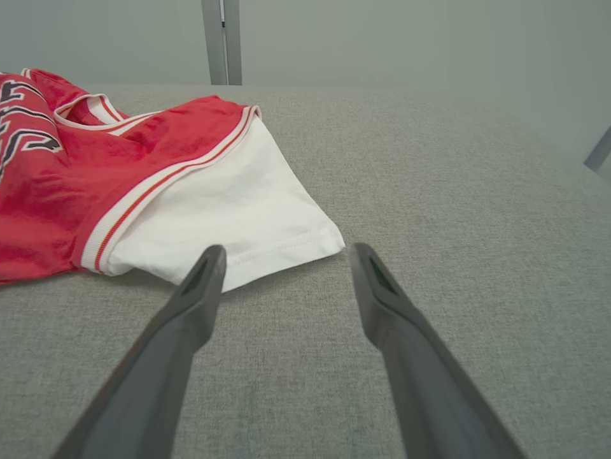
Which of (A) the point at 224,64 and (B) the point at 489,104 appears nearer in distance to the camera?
(B) the point at 489,104

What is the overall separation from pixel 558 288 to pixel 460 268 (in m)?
0.063

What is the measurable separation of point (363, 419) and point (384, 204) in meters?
0.147

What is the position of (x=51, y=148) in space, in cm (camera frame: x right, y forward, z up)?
(-16.6, 18.6, 5.3)

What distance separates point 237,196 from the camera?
20.9 cm

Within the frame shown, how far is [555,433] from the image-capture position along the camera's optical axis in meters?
0.153

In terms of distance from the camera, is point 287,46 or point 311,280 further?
point 287,46

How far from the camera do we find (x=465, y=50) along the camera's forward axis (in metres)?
0.636

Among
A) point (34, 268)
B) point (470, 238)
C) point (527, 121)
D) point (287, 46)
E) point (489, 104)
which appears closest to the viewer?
point (34, 268)

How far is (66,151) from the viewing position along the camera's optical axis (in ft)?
0.678

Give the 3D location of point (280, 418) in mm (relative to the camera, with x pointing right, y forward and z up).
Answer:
(-12, 141, -86)

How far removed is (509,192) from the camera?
27.6 cm

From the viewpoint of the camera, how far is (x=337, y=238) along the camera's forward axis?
0.204 meters

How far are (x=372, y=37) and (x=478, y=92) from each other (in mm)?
274

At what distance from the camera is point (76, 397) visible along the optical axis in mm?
133

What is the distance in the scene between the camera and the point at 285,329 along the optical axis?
168 mm

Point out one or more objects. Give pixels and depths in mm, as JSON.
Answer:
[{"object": "white sleeve", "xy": [225, 216], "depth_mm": 200}]

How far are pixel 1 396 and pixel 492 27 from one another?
83.6cm
